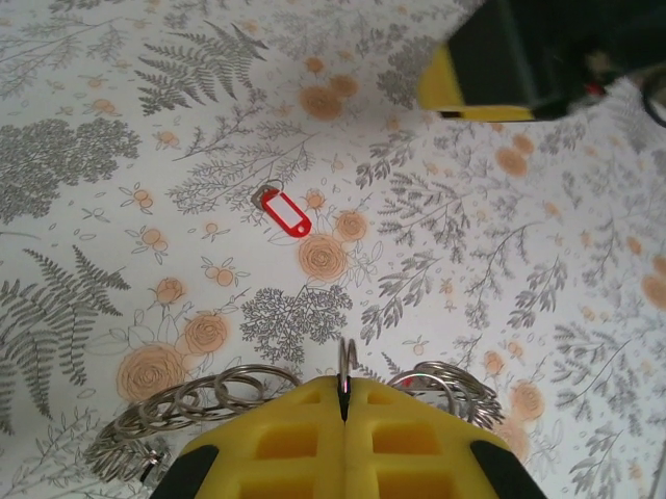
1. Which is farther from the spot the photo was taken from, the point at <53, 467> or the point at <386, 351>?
the point at <386, 351>
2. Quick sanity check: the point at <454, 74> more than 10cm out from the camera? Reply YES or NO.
YES
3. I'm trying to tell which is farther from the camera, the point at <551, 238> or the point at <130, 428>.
the point at <551, 238>
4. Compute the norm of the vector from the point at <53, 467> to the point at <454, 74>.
30.4cm
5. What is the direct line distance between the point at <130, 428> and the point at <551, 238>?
39.9cm
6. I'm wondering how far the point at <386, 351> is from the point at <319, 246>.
9.8cm
